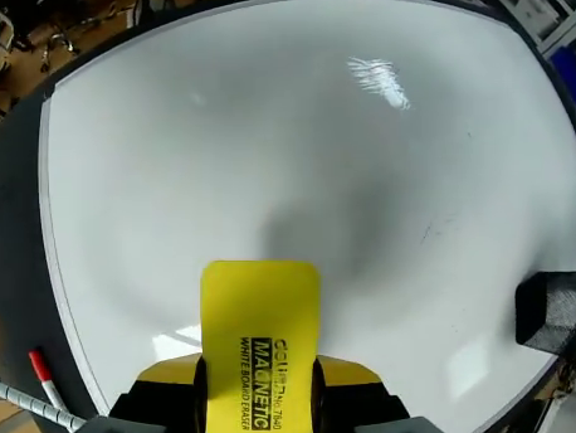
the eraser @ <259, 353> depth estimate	8.9 centimeters
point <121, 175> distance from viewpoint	19.8 centimeters
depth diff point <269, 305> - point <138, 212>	-9.8 centimeters
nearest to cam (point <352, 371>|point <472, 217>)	Point <352, 371>
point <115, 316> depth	17.7 centimeters
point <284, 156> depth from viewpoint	20.9 centimeters
